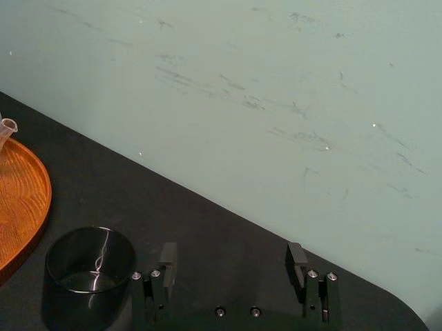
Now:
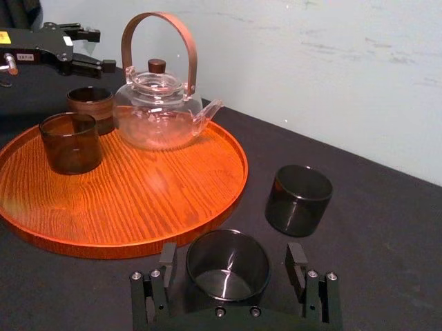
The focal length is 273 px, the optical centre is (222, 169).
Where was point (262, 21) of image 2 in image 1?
[112, 33]
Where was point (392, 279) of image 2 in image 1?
out of view
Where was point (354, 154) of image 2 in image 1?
[208, 200]
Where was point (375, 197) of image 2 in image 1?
[214, 258]
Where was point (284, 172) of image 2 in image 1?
[74, 237]
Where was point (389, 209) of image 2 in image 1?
[226, 274]
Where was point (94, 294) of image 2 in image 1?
out of view
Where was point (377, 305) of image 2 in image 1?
out of view
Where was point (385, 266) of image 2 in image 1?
out of view
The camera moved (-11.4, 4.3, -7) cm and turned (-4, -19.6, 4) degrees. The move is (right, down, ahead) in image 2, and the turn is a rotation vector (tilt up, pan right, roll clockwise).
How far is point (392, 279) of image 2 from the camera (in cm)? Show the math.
Match in image 1: out of view, so can't triangulate
Depth: about 28.5 cm
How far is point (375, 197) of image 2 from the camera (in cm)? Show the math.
Match in image 1: (214, 258)
Lens distortion: small
Corrected for the turn = (214, 258) rotated by (4, 19.6, -4) degrees = (315, 238)
Parallax in x = 315 - 375 = -60 px
Pixels from centre = 315 - 222 = 93 px
Depth = (focal length * move right - pixels from centre * move ahead) / parallax = (273 * (-11.4) - 93 * (-7)) / (-60) = (-3112.2 - (-651)) / (-60) = -2461.2 / (-60) = 41.0 cm
